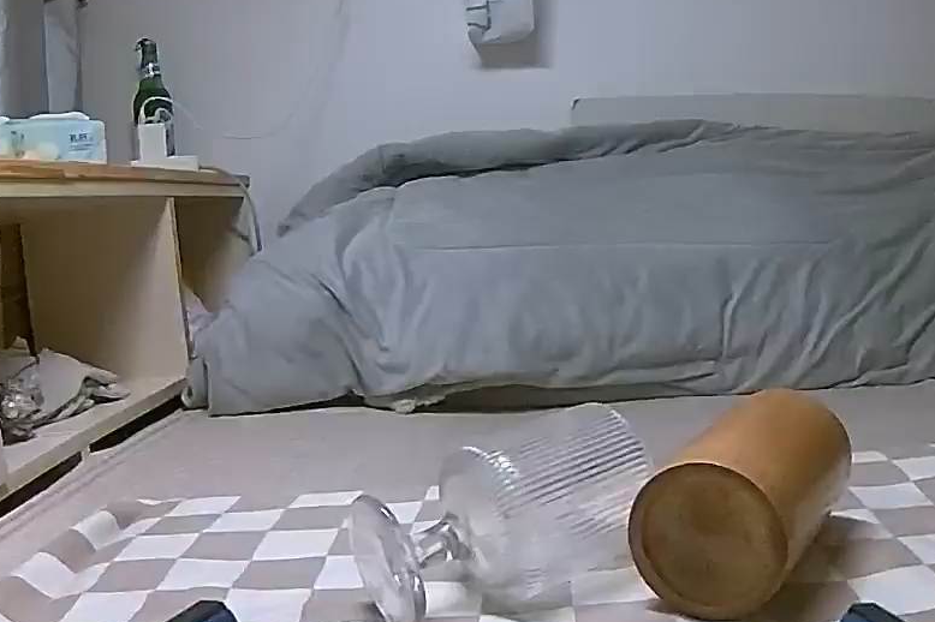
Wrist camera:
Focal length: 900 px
Operator: Can you confirm whether the wooden cup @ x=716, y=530 is wider than 20 cm? (yes/no)
Robot: No.
Operator: Which way does the wooden cup need to move, left or right, to be horizontally centred in the photo?
Robot: Left.
